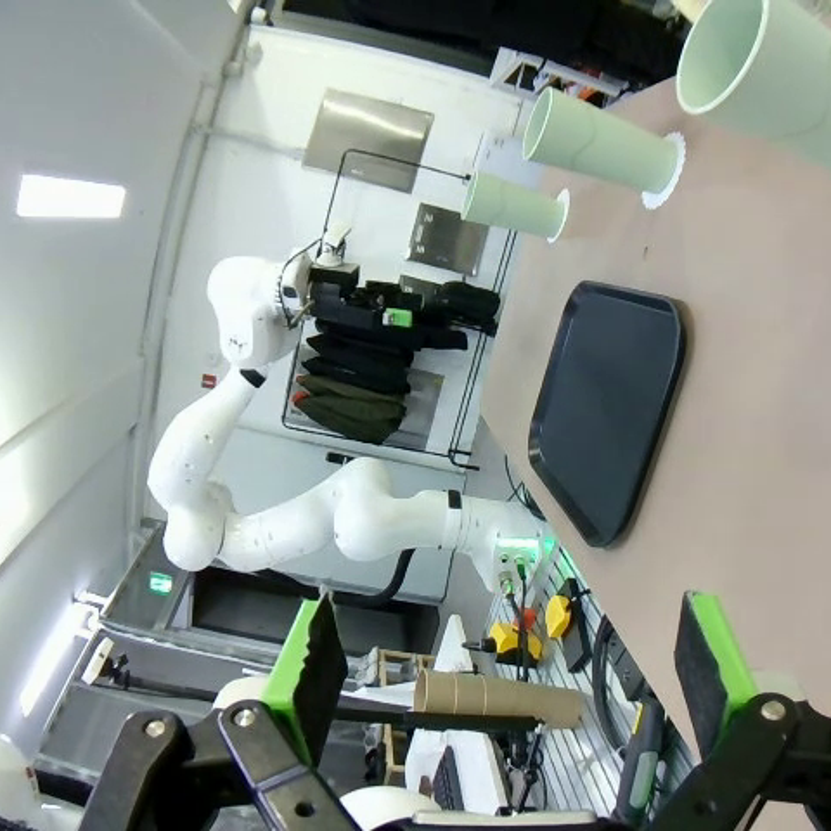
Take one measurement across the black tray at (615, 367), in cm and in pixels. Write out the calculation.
Physical size ≈ 26.6 cm
Opposite edges: (570, 519), (637, 291)
Size in the image = √((637 - 570)² + (519 - 291)²) = 238 px
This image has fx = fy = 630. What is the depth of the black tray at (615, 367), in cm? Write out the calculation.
Depth = focal length · physical size / size in the image = 630 · 26.6 / 238 = 70.4 cm
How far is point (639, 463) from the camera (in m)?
0.576
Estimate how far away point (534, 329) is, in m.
1.022
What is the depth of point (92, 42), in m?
2.093
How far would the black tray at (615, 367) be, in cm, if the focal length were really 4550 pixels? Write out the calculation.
Depth = focal length · physical size / size in the image = 4550 · 26.6 / 238 = 508.5 cm
